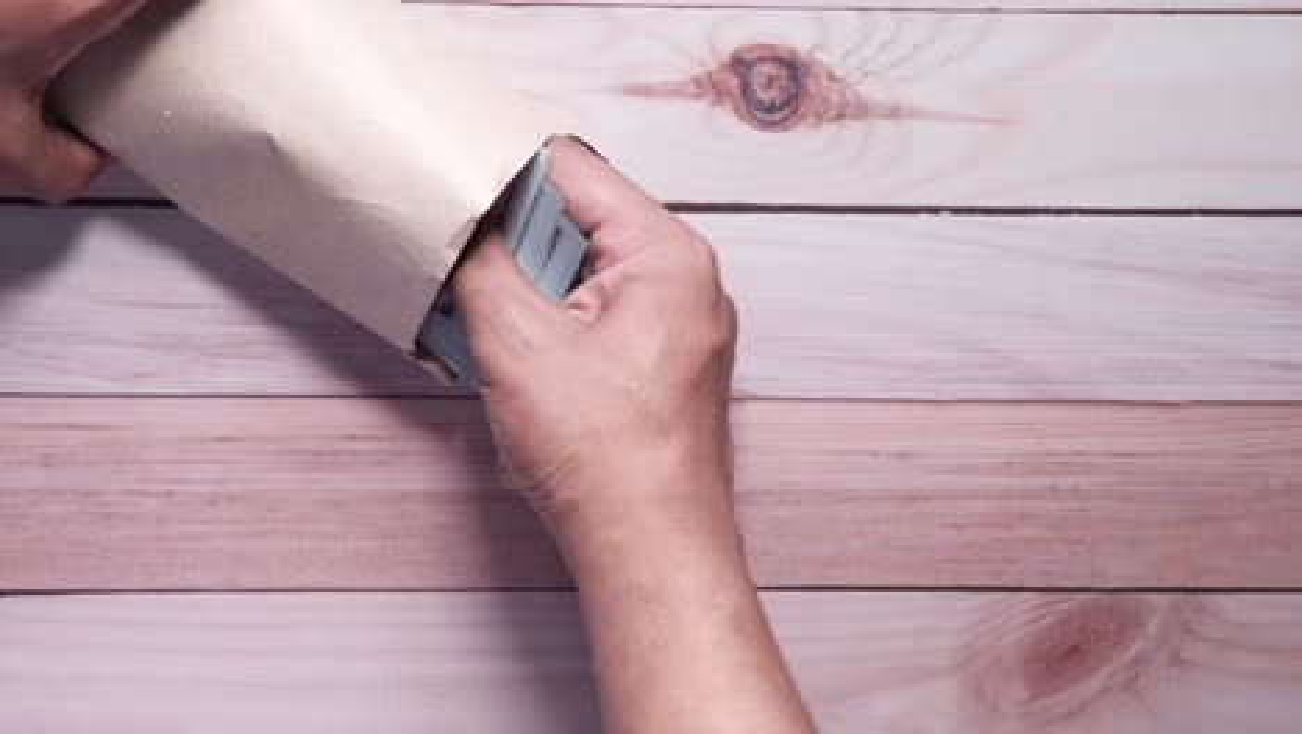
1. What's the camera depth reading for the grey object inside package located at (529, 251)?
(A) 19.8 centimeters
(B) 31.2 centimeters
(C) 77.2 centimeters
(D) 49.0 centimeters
C
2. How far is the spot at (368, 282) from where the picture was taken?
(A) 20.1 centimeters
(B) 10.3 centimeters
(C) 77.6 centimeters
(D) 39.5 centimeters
C
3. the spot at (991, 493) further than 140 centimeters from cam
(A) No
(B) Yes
A
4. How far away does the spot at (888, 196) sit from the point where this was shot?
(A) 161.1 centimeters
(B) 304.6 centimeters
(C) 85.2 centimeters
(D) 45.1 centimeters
C
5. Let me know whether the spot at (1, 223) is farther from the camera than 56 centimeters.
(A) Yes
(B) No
A
